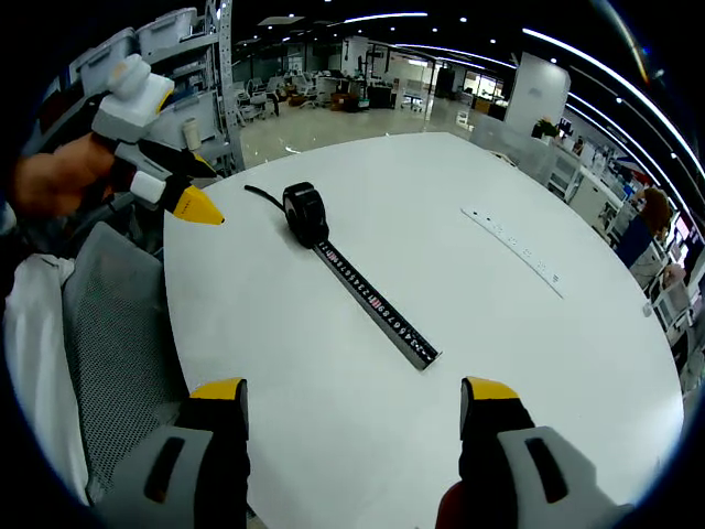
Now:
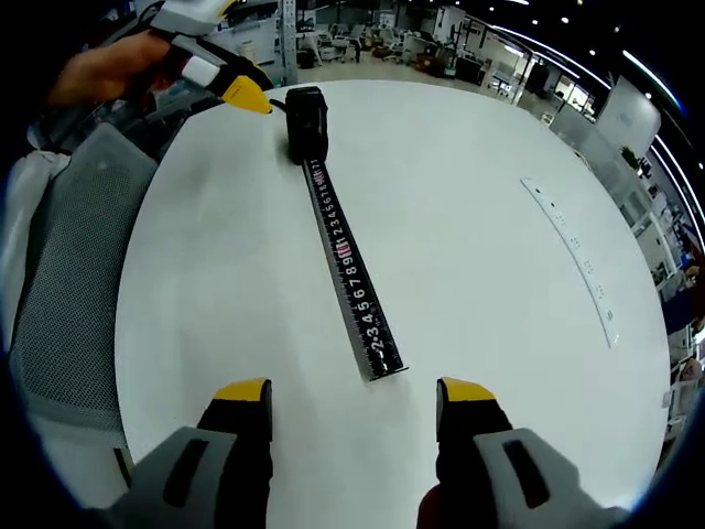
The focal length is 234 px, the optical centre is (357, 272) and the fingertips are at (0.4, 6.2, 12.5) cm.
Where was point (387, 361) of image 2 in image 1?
[429, 354]
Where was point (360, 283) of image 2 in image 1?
[395, 319]
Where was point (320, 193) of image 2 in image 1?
[339, 268]
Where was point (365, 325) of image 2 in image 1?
[408, 340]
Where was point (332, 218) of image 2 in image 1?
[357, 284]
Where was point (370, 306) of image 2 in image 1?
[406, 329]
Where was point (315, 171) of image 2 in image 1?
[326, 251]
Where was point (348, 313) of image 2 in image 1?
[395, 336]
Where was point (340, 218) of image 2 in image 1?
[364, 283]
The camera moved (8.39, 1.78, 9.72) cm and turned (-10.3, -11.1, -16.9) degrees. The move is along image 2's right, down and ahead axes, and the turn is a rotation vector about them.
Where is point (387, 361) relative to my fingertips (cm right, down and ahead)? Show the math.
Same point in image 1: (429, 354)
Lens distortion: small
Without the rotation = (429, 354) rotated by (10.3, 11.1, 16.9) degrees = (454, 338)
Disparity in x = 454 - 387 = 67 px
Pixels from centre = 454 - 357 = 97 px
Depth = (focal length * move right - pixels from centre * move ahead) / disparity = (234 * 8.39 - 97 * 9.72) / 67 = (1963.26 - 942.84) / 67 = 1020.42 / 67 = 15.2 cm
Right of the camera ≈ 2.1 cm
Down from the camera ≈ 6.2 cm
From the fingertips = (right, down, depth) - fingertips = (2.1, 6.2, 15.2) - (0.4, 6.2, 12.5) = (1.7, 0.0, 2.7) cm
Would closing now pinch that exact spot? no
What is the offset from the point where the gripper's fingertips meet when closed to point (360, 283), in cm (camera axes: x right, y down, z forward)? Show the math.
Same point in image 1: (395, 319)
Lens distortion: small
Without the rotation = (395, 319) rotated by (10.3, 11.1, 16.9) degrees = (432, 294)
Disparity in x = 432 - 360 = 72 px
Pixels from centre = 432 - 357 = 75 px
Depth = (focal length * move right - pixels from centre * move ahead) / disparity = (234 * 8.39 - 75 * 9.72) / 72 = (1963.26 - 729) / 72 = 1234.26 / 72 = 17.1 cm
Right of the camera = (x - centre x) * depth / focal length = (360 - 357) * 17.1 / 234 = 0.2 cm
Down from the camera = (y - centre y) * depth / focal length = (283 - 272) * 17.1 / 234 = 0.8 cm
From the fingertips = (right, down, depth) - fingertips = (0.2, 0.8, 17.1) - (0.4, 6.2, 12.5) = (-0.2, -5.4, 4.6) cm
Would closing now pinch that exact spot? no
